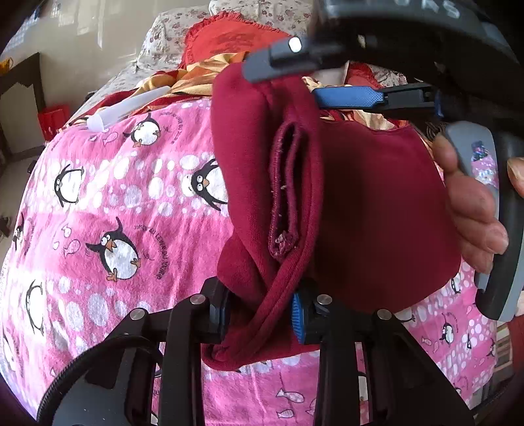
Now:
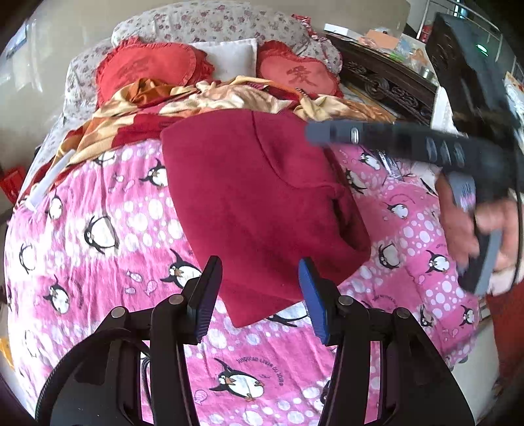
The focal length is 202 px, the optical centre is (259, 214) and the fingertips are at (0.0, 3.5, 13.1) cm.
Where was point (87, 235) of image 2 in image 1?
[197, 180]
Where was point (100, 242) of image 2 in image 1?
[216, 194]
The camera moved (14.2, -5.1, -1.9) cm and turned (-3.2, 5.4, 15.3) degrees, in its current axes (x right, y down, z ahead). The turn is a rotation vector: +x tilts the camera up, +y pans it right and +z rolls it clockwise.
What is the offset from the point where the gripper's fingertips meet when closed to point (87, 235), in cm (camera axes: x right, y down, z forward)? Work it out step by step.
Same point in image 1: (197, 180)
Lens distortion: too large to triangulate
Depth ~ 19.2 cm
Right of the camera ~ -22.5 cm
Down from the camera ~ 2.8 cm
Offset = (right, down, depth) - fingertips = (-22.5, 2.8, 19.2) - (0.0, 3.5, 13.1) = (-22.5, -0.7, 6.1) cm
Between the fingers? no
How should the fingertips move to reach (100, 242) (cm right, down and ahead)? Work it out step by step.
Same point in image 1: (216, 194)
Lens distortion: too large to triangulate
Depth ~ 19.7 cm
Right of the camera ~ -20.3 cm
Down from the camera ~ 3.6 cm
Offset = (right, down, depth) - fingertips = (-20.3, 3.6, 19.7) - (0.0, 3.5, 13.1) = (-20.3, 0.1, 6.6) cm
Between the fingers? no
